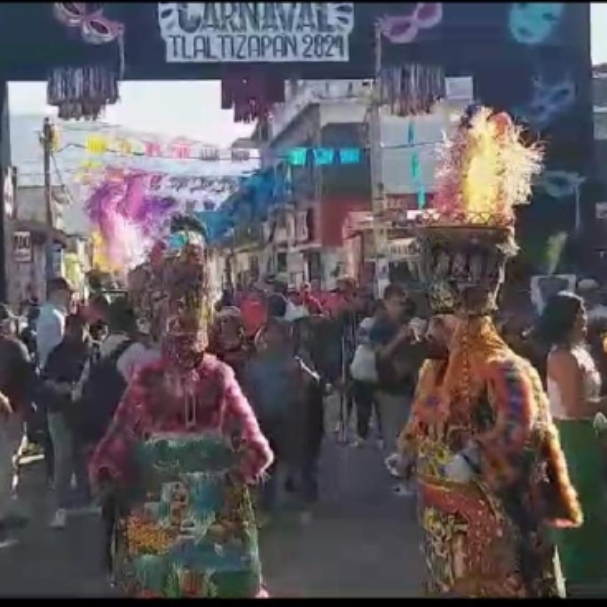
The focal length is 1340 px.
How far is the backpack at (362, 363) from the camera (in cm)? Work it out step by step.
Endpoints: (363, 343), (363, 382)
Actual span: about 26.8 cm
Span in the image = 382 - 343 = 39 px
Depth = focal length * actual span / span in the image = 1340 * 26.8 / 39 = 920.8 cm
